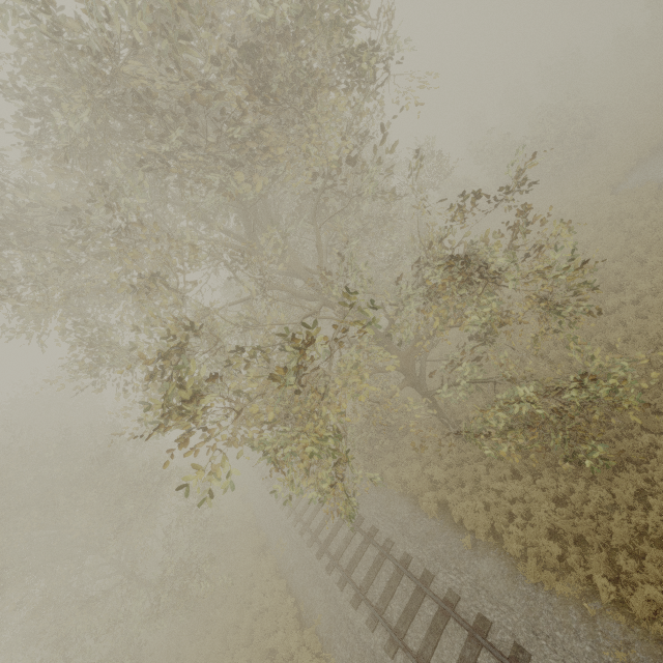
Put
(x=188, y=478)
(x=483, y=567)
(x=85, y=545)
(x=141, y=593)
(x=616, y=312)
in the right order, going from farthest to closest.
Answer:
1. (x=85, y=545)
2. (x=141, y=593)
3. (x=616, y=312)
4. (x=483, y=567)
5. (x=188, y=478)

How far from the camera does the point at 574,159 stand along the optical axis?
25.2 metres

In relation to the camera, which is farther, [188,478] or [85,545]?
[85,545]

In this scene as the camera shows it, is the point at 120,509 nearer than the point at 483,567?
No

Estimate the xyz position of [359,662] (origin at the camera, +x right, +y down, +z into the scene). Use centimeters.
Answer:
(89, 1030, 1031)

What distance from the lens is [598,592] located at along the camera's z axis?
8109 mm

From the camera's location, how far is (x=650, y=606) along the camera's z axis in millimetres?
7312

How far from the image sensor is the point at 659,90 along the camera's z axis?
24.7m

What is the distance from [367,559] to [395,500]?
2453mm

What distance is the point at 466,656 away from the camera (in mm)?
8438

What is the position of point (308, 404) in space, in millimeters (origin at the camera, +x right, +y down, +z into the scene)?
(-522, 1634, 7418)

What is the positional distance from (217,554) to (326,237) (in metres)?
19.5

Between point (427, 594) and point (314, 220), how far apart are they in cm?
1202

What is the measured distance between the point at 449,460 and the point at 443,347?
7.38 metres

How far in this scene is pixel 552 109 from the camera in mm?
30219

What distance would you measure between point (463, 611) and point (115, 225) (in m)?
16.0

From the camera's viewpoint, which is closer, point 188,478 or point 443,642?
point 188,478

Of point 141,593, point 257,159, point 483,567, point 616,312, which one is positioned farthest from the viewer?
point 141,593

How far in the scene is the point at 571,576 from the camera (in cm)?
852

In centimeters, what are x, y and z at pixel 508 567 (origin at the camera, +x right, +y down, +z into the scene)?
(504, 672, 945)

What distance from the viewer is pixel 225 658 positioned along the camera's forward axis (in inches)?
569

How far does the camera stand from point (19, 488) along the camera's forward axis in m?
14.1
